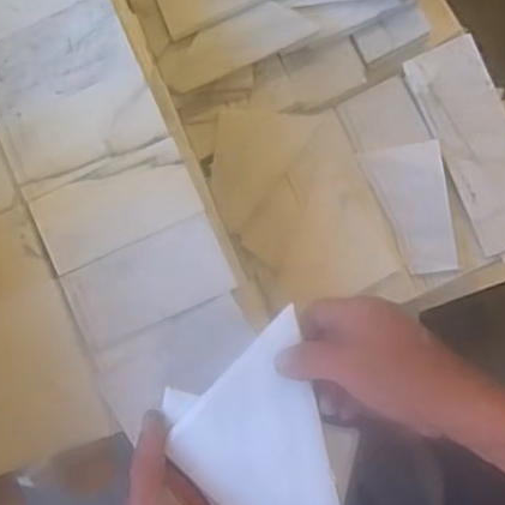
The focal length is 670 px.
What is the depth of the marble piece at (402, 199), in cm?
72.4
